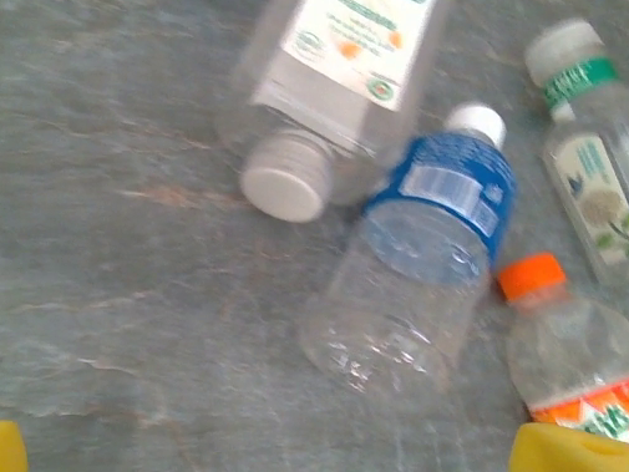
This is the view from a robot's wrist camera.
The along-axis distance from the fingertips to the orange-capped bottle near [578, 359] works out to five inches.
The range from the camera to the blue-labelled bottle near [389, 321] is seven inches.
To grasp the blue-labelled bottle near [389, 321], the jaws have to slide right.
